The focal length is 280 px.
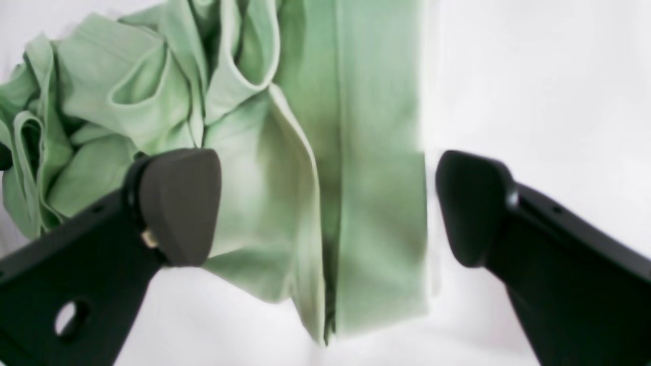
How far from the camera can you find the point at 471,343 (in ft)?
0.405

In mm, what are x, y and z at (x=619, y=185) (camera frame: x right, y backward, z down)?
(104, -97, 1)

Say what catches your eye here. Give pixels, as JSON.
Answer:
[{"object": "t-shirt", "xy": [377, 153]}]

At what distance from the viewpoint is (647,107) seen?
9.2 cm

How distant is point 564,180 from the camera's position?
103 mm

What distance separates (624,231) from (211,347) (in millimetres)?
249

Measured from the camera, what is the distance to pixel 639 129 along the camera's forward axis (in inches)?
3.68

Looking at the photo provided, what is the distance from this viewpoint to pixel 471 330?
0.123 m

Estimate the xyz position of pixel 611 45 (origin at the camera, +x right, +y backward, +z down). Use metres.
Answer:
(0.099, -0.094, -0.048)

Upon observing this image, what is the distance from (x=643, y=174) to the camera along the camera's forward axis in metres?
0.094

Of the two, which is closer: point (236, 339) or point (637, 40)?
point (637, 40)

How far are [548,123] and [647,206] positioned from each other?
0.140 ft

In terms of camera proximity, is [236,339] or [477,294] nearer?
[477,294]

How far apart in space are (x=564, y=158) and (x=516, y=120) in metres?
0.022

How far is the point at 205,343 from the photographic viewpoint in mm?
212

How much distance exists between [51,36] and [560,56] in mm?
387

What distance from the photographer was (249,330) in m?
0.193
